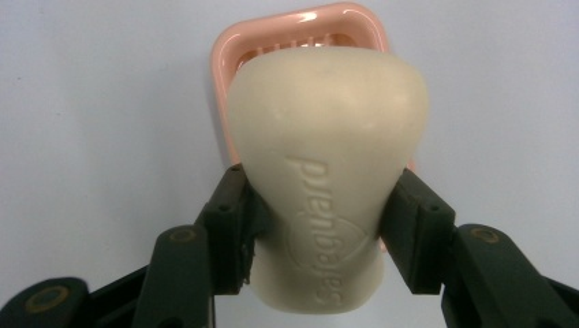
What's the distance from my viewpoint to the point at (463, 37)? Roughly is fine. Spell it out. -> Seven inches
nearer the camera? the point at (403, 301) or the point at (146, 115) -> The point at (146, 115)
Next: the point at (347, 222) or the point at (564, 207), which is closer to the camera? -> The point at (347, 222)
